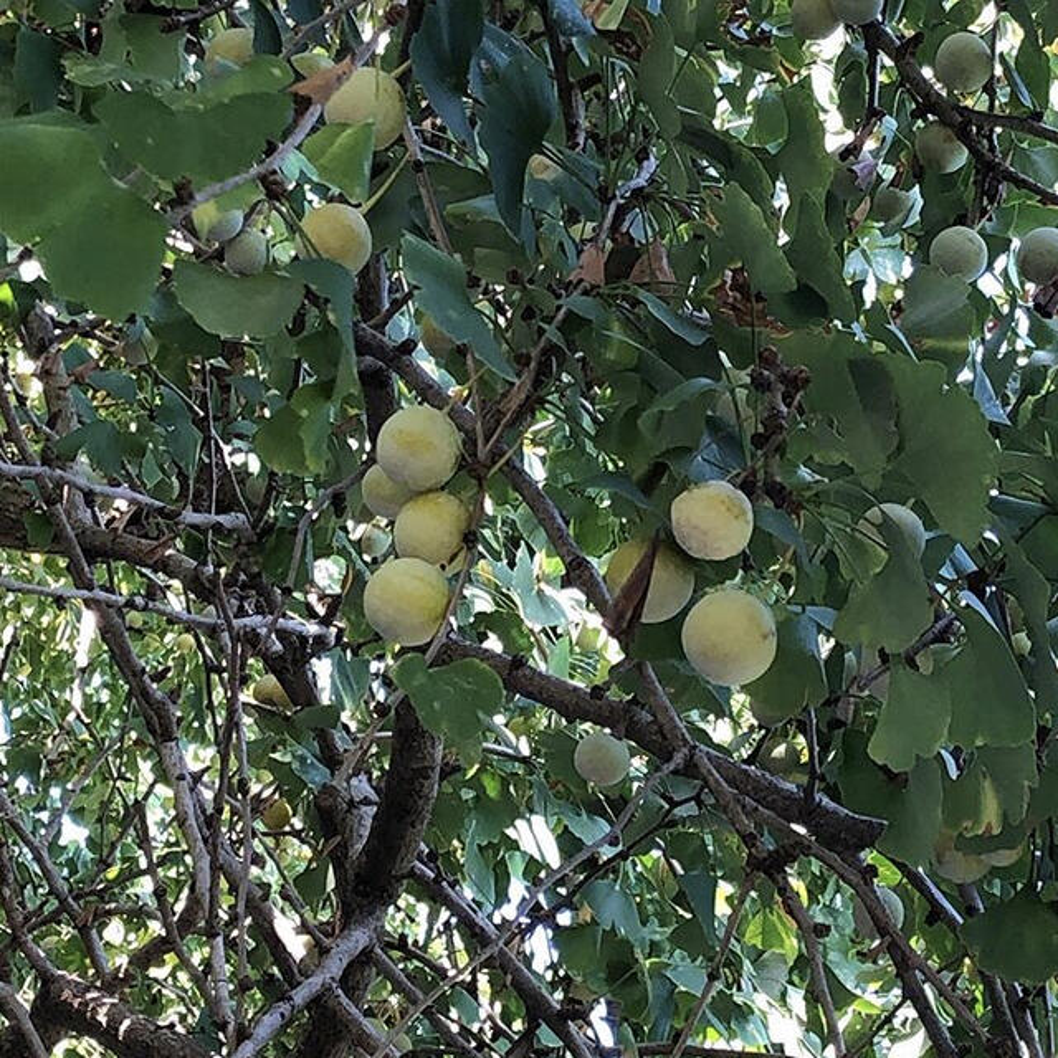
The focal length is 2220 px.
**Which is farther from the spot the photo was taken from, the green leaf at (194,133) or the yellow-green fruit at (729,637)?**
the yellow-green fruit

**the yellow-green fruit at (729,637) how wide
(in centimetres) A rough figure will do.**
3 cm

**Can you measure the yellow-green fruit at (729,637) to the green leaf at (194,133)? (in centimetres) A rough figure will do.**
23 cm

